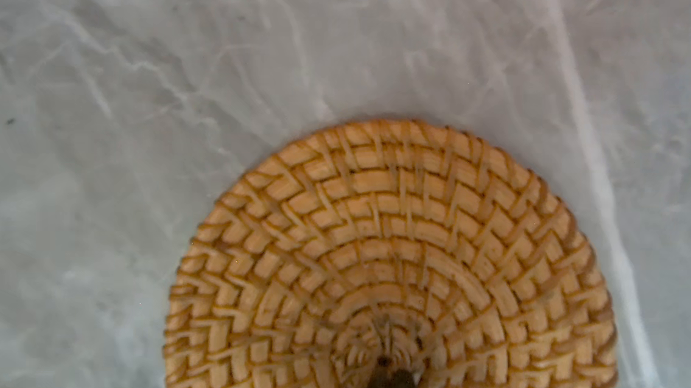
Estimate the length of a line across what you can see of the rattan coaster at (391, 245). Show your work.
Actual size: about 10.7 cm
Edges: (166, 325), (615, 325)
Size in the image = 615 - 166 = 449 px
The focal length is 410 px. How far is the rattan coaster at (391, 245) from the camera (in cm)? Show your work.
Depth = focal length * actual size / size in the image = 410 * 10.7 / 449 = 9.8 cm
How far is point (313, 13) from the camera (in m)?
0.097
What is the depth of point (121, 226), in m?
0.100
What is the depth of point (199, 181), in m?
0.100
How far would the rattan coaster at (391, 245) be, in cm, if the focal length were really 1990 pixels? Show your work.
Depth = focal length * actual size / size in the image = 1990 * 10.7 / 449 = 47.4 cm
